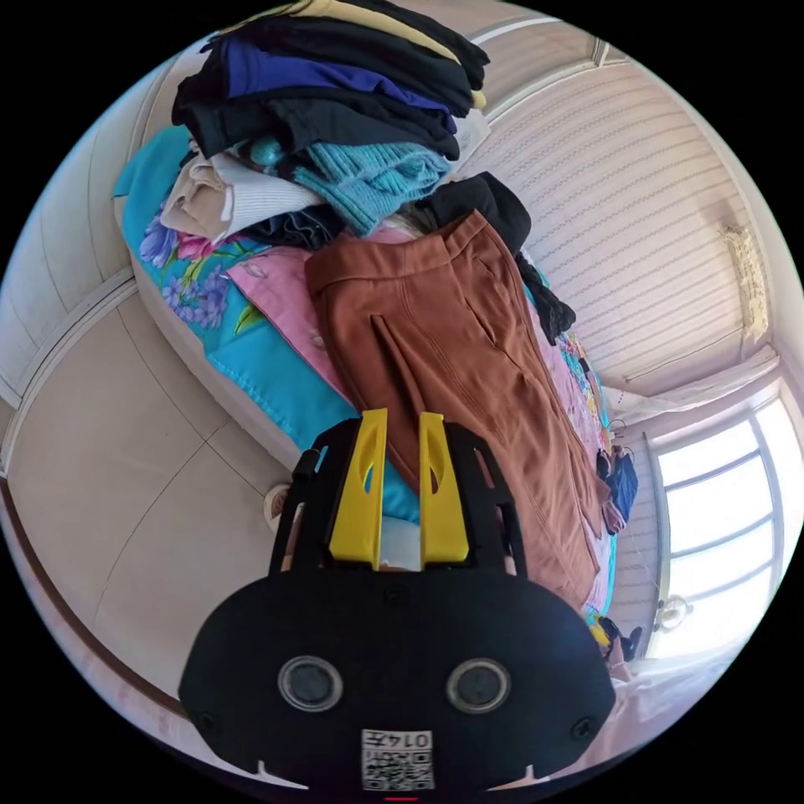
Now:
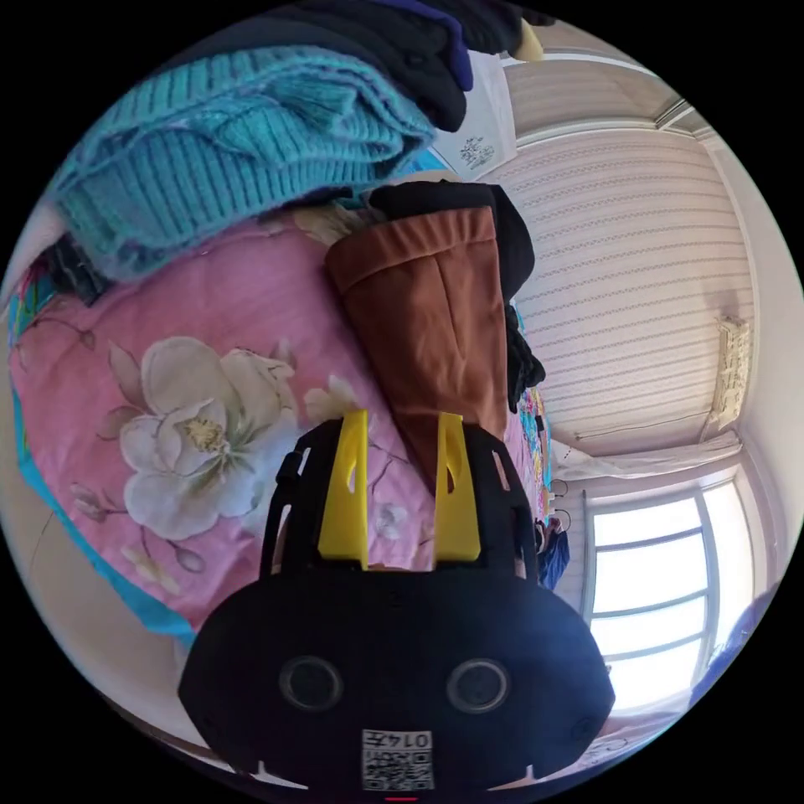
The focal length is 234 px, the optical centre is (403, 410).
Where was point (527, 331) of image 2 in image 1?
[552, 285]
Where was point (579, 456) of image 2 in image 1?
[633, 398]
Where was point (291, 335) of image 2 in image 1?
hidden
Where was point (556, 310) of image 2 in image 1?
[573, 260]
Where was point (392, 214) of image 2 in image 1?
[434, 211]
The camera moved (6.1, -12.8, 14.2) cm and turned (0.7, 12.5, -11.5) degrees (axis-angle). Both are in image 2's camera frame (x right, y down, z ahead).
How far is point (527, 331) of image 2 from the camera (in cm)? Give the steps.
In image 1: (552, 285)
Lens distortion: too large to triangulate
Depth by eye ≈ 153.2 cm
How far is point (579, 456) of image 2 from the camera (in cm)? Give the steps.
In image 1: (633, 398)
Lens distortion: too large to triangulate
Depth by eye ≈ 175.2 cm
